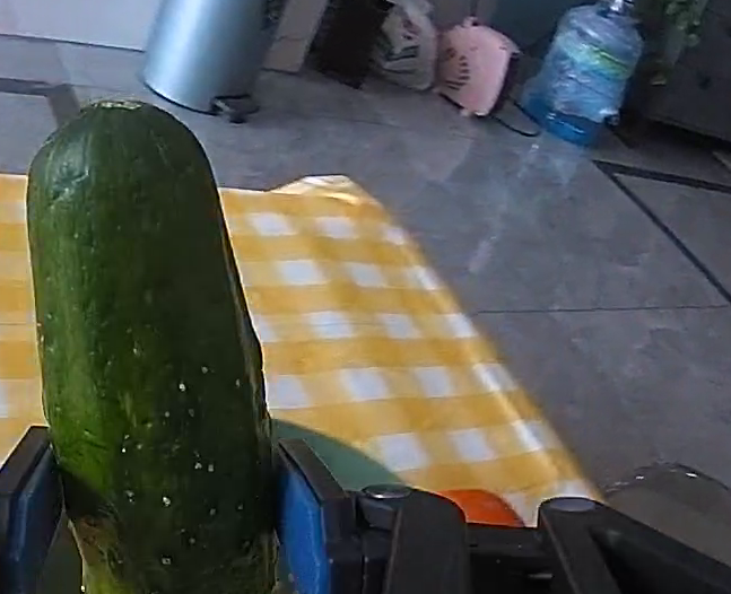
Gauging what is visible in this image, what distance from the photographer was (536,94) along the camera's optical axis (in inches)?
100.76

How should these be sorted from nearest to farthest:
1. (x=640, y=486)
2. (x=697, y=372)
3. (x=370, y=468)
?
(x=370, y=468), (x=640, y=486), (x=697, y=372)

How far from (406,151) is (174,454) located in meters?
1.893

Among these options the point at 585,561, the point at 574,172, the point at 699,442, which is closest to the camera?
the point at 585,561

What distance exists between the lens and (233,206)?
0.655 meters

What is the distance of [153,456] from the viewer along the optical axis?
118 mm

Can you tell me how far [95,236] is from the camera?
115 mm

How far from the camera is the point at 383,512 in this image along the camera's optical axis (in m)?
0.109

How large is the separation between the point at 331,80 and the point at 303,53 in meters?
0.116

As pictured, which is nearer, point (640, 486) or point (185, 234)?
point (185, 234)

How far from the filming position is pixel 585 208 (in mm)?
2170

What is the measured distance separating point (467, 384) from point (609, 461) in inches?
33.53

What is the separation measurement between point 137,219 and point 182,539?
0.048 m

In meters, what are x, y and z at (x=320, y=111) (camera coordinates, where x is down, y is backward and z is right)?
(-0.432, -1.942, -0.099)

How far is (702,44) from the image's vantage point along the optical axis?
2.628 metres

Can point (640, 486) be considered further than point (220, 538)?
Yes

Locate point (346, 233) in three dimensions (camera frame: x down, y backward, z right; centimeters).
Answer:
(-5.2, -68.9, -1.5)

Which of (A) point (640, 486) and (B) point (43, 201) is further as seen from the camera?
(A) point (640, 486)

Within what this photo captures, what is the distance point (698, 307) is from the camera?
6.582 feet

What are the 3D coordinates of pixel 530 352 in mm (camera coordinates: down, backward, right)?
(101, -1506, 300)

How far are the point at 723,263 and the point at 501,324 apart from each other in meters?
1.171

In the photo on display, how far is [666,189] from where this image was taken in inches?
103.75

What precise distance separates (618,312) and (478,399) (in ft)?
4.169
